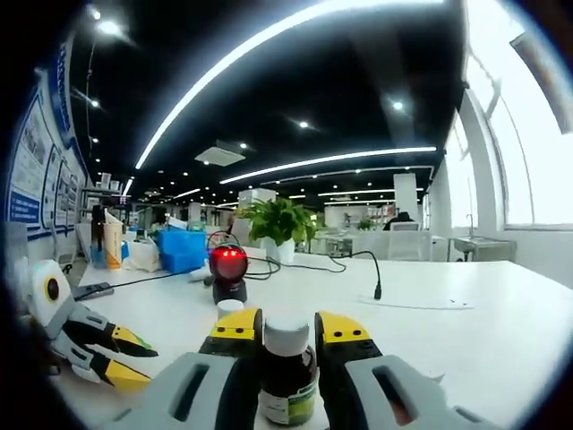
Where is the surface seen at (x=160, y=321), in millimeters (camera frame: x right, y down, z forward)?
(-249, 186, 245)

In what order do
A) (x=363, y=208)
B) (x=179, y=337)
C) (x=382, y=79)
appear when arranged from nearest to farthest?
(x=179, y=337) < (x=382, y=79) < (x=363, y=208)

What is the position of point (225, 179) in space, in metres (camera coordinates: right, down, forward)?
(-2.082, -1.204, 5.229)

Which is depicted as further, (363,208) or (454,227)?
(363,208)

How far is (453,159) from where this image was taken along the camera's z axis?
8.745 ft

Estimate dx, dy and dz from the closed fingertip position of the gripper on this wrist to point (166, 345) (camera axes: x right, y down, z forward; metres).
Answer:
(-0.203, 0.130, 0.056)

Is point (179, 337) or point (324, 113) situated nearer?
point (179, 337)

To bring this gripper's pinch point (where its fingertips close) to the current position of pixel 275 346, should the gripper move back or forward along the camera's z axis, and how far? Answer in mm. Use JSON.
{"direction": "back", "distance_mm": 30}

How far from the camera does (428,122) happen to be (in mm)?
2487

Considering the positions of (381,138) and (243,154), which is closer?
(381,138)

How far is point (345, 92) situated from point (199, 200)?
499.5 centimetres

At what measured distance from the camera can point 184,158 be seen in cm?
408.9

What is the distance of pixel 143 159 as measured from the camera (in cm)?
346.2

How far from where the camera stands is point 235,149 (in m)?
3.832

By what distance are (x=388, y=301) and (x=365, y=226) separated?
3692 mm

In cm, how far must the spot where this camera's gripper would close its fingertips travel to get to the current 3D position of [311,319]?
24.4

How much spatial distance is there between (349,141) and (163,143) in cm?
417.6

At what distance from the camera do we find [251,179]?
5.309 metres

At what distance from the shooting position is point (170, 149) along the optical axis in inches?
141.09

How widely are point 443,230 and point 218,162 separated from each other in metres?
5.690

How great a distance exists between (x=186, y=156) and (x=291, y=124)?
2841 millimetres

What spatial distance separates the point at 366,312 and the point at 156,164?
19.400 ft

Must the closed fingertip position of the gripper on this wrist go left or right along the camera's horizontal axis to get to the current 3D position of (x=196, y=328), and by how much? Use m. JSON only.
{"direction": "left", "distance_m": 0.183}

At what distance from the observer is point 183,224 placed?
60.1 cm

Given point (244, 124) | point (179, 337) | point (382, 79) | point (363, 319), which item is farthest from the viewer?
point (244, 124)

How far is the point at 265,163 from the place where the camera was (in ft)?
15.178

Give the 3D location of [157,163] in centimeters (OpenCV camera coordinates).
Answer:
(-393.1, -161.4, 413.2)
